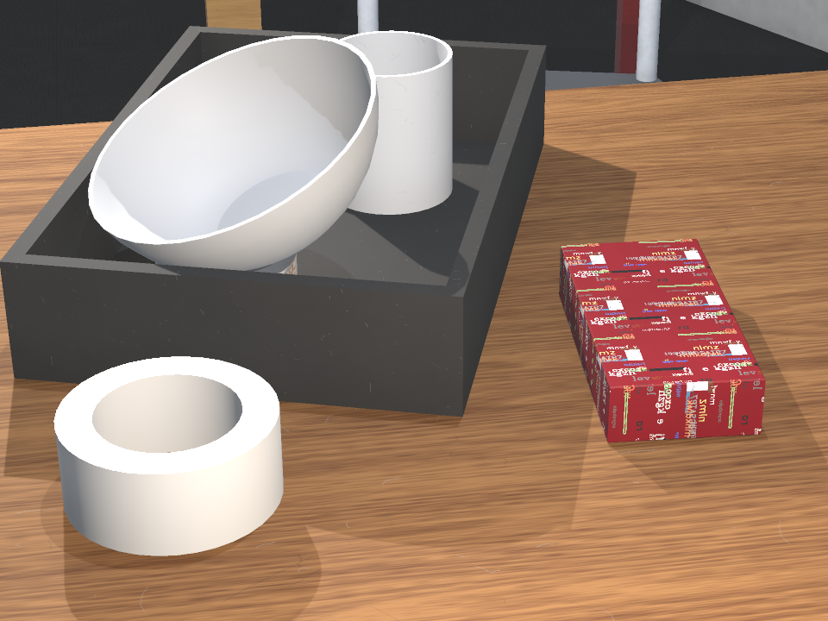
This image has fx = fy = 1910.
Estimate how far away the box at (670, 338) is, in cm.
113.2
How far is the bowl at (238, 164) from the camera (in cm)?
110.0
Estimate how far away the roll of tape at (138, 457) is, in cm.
94.6
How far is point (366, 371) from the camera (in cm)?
105.0
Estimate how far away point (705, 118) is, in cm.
141.9
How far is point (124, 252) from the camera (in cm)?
122.8
